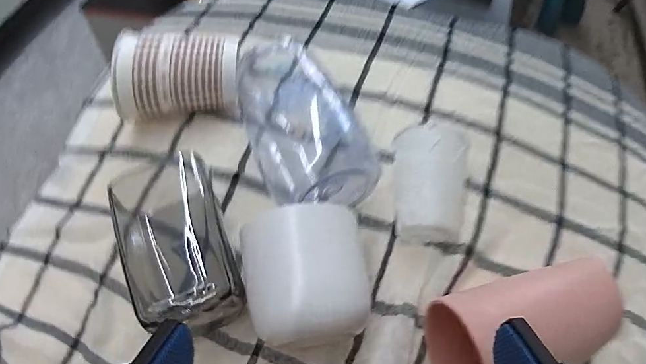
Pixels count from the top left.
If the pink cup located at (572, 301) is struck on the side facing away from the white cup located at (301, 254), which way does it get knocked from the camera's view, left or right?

left

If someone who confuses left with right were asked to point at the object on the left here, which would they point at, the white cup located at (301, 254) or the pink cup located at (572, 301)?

the pink cup

